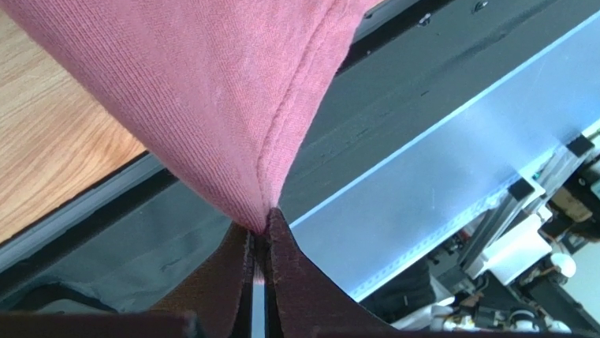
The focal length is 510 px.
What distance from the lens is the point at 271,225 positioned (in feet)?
0.396

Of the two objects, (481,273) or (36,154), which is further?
(481,273)

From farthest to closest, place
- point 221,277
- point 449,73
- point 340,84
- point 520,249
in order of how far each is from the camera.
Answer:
point 520,249 > point 449,73 > point 340,84 > point 221,277

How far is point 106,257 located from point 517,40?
0.877 ft

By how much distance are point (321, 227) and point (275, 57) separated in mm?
228

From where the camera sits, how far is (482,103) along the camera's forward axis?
0.374 meters

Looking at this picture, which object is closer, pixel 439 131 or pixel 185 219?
pixel 185 219

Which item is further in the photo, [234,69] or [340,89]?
[340,89]

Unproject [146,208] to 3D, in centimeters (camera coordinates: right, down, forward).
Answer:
(-6.8, 1.8, 22.3)

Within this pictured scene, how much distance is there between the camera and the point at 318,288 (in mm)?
86

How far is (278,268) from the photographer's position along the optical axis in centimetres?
9.5

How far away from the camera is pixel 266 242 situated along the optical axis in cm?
11.0

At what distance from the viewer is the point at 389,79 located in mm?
263

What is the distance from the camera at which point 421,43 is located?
0.833 ft

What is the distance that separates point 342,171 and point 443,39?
98 mm

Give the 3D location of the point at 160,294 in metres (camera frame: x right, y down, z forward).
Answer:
(-0.080, 0.072, 0.289)

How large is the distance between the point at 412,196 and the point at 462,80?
162mm

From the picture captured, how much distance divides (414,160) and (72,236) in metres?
0.253

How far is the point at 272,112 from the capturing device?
160 millimetres

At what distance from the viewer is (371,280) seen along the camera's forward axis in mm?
669

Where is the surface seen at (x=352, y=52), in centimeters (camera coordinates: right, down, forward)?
(2.3, -5.2, 22.9)

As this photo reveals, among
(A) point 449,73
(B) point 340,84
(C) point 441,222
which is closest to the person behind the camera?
(B) point 340,84

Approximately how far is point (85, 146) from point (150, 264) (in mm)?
108
